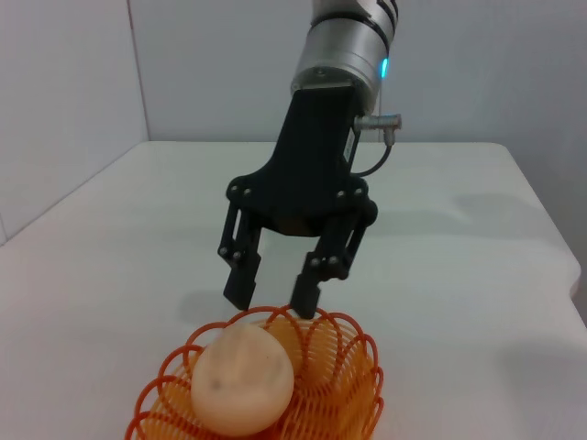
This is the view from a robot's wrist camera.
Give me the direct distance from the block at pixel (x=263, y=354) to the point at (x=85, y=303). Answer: I can't see the block here.
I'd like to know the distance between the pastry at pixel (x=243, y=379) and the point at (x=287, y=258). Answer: 24.8 cm.
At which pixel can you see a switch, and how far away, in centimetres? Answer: I don't see the switch anywhere in the frame.
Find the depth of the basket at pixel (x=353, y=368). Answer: 37.4 cm.
